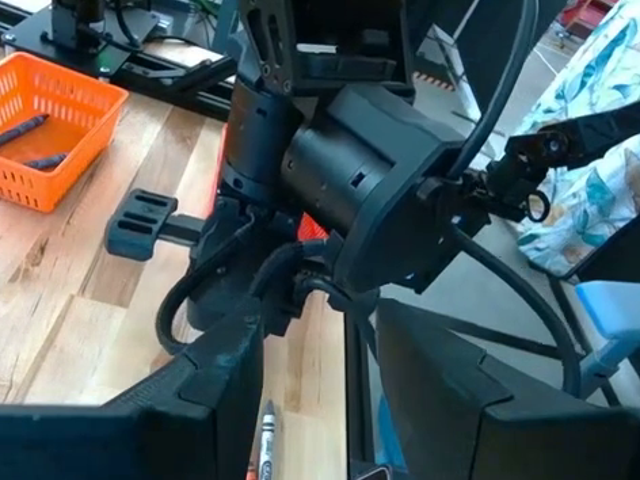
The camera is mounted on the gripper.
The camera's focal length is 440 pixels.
spatial distance the spot at pixel (244, 79) to the spot at pixel (197, 240) (centimeters): 11.4
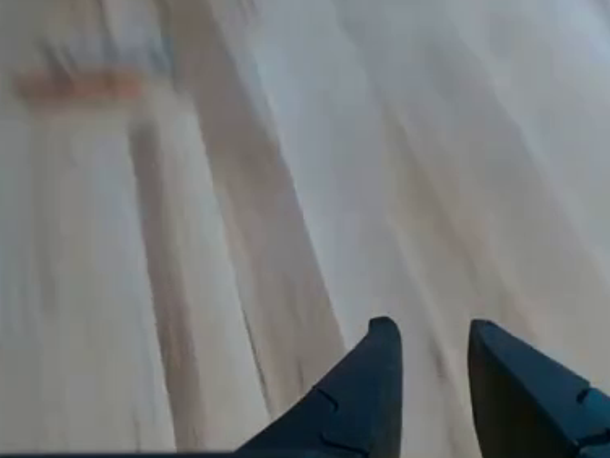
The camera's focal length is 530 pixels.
spatial distance the spot at pixel (429, 450) to the spot at pixel (424, 78) (centimeters): 21.8
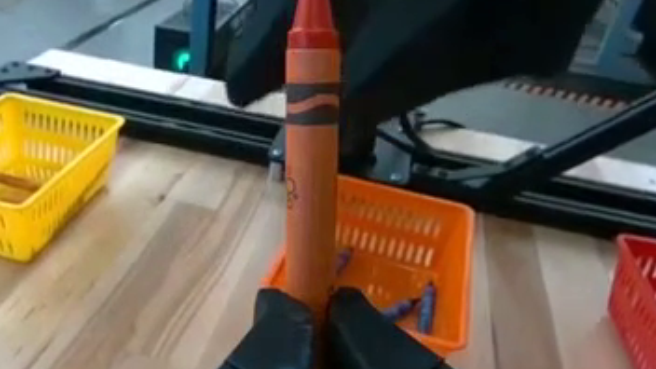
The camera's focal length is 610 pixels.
spatial distance the spot at pixel (13, 71) to the spot at pixel (591, 207) (centimeters): 58.9
